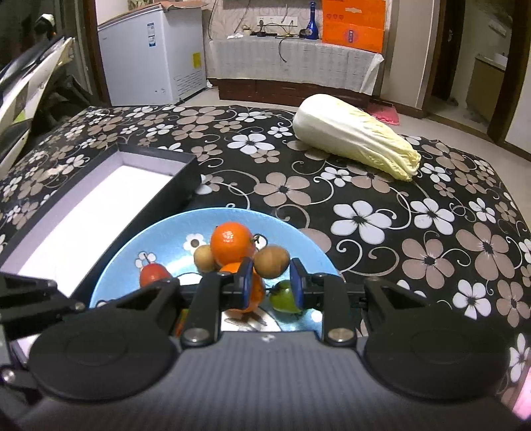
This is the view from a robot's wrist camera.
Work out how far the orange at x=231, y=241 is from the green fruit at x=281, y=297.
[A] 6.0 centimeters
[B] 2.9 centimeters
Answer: A
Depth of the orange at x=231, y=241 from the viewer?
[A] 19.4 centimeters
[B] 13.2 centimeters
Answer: A
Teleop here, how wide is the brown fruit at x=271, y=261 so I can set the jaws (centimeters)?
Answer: 2.0 centimeters
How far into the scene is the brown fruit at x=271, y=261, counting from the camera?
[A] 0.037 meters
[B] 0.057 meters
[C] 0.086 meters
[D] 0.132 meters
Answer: D
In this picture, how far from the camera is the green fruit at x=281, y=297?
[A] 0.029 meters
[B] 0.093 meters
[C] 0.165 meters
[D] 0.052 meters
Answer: C
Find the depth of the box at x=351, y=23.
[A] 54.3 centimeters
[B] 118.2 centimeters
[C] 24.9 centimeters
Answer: B
